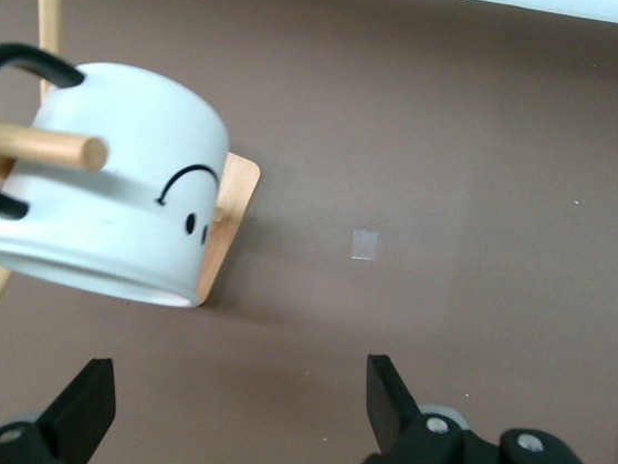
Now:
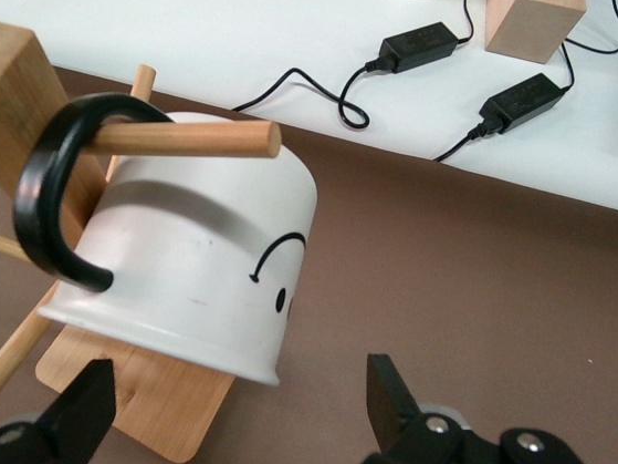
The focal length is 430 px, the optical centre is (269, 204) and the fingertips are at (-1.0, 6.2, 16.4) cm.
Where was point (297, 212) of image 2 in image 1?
[199, 146]
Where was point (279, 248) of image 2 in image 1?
[183, 178]
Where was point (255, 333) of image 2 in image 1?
[168, 253]
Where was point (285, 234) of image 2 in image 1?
[188, 166]
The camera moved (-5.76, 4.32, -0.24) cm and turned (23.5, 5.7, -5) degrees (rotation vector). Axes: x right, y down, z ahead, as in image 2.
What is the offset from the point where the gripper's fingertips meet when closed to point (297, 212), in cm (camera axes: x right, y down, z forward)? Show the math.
Same point in image 1: (199, 146)
Lens distortion: small
Without the rotation = (199, 146) rotated by (-23.5, -5.7, 5) degrees = (149, 318)
Disparity in x = 149 − 297 = -148 px
Pixels from centre = 149 − 269 = -120 px
Depth = (focal length × move right − pixels from centre × move ahead) ÷ disparity = (430 × (-5.76) − (-120) × (-0.24)) ÷ (-148) = (-2476.8 − 28.8) ÷ (-148) = -2505.6 ÷ (-148) = 16.9 cm
Right of the camera = (x − centre x) × depth ÷ focal length = (297 − 269) × 16.9 ÷ 430 = 1.1 cm
Down from the camera = (y − centre y) × depth ÷ focal length = (212 − 204) × 16.9 ÷ 430 = 0.3 cm
Offset = (right, down, depth) − fingertips = (1.1, 0.3, 16.9) − (-1.0, 6.2, 16.4) = (2.1, -5.9, 0.5) cm
Is that point where the fingertips would close? no
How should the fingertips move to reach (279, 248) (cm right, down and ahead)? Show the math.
Same point in image 1: (183, 178)
Lens distortion: small
Without the rotation = (183, 178) rotated by (-23.5, -5.7, 5) degrees = (125, 352)
Disparity in x = 125 − 279 = -154 px
Pixels from centre = 125 − 269 = -144 px
Depth = (focal length × move right − pixels from centre × move ahead) ÷ disparity = (430 × (-5.76) − (-144) × (-0.24)) ÷ (-154) = (-2476.8 − 34.56) ÷ (-154) = -2511.36 ÷ (-154) = 16.3 cm
Right of the camera = (x − centre x) × depth ÷ focal length = (279 − 269) × 16.3 ÷ 430 = 0.4 cm
Down from the camera = (y − centre y) × depth ÷ focal length = (248 − 204) × 16.3 ÷ 430 = 1.7 cm
Offset = (right, down, depth) − fingertips = (0.4, 1.7, 16.3) − (-1.0, 6.2, 16.4) = (1.4, -4.5, -0.1) cm
Is that point where the fingertips would close? no
